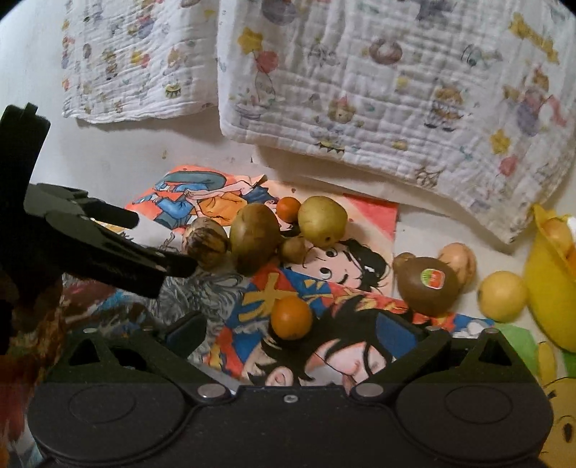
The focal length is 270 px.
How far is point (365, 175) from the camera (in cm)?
32.6
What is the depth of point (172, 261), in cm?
18.8
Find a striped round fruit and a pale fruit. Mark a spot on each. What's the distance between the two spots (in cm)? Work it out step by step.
Striped round fruit: at (205, 239), depth ~ 24.4 cm
Pale fruit: at (503, 293), depth ~ 20.8 cm
Offset across the image ~ 30.1 cm
Depth offset = 24.4 - 20.8 = 3.6 cm
Straight-line distance = sqrt(offset across the image**2 + depth offset**2) = sqrt(30.1**2 + 3.6**2) = 30.3 cm
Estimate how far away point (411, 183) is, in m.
0.304
